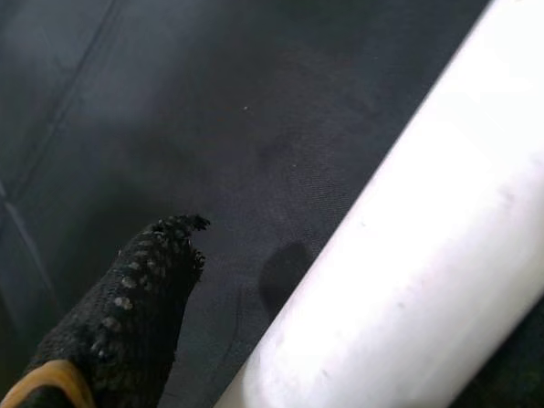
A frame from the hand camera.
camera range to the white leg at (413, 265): 6.5 cm
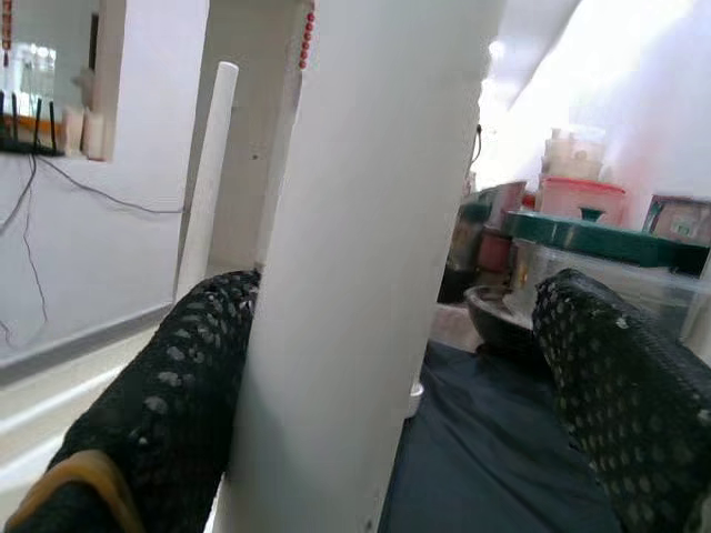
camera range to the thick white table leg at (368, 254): 6.3 cm
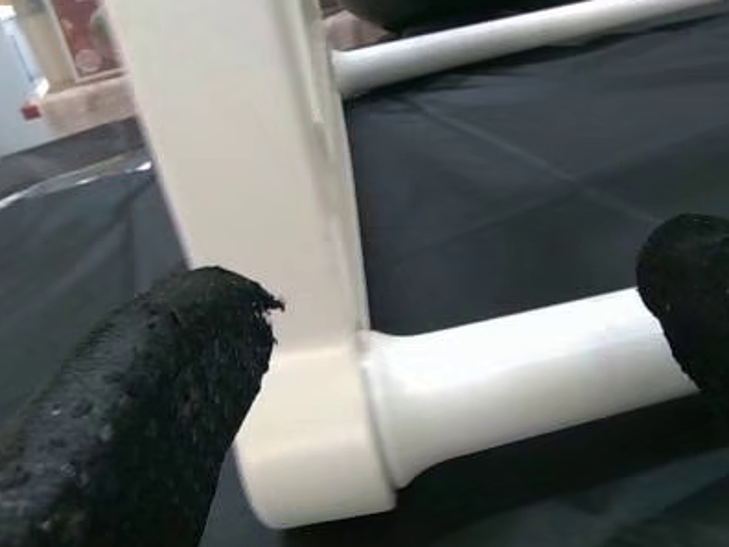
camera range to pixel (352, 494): 19.5 cm
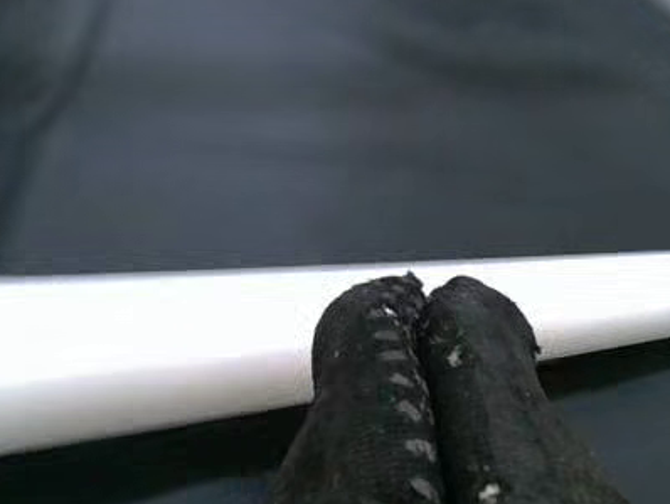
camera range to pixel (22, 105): 27.0 cm
